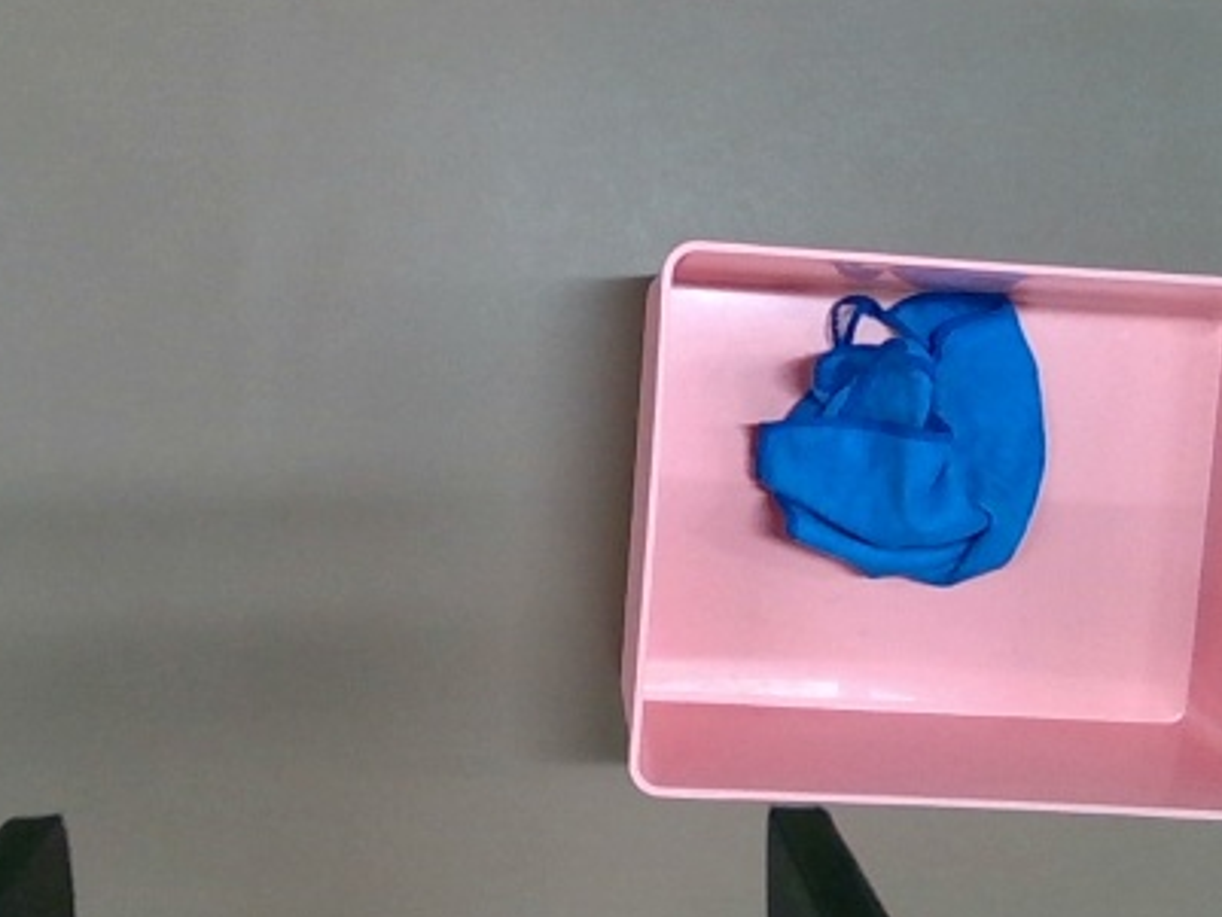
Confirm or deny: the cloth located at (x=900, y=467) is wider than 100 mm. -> Yes
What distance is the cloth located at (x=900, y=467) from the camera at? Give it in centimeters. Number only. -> 56.6
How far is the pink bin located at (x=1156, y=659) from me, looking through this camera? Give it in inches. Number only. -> 24.6
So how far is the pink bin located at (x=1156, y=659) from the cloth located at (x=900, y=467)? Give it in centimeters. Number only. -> 19.9
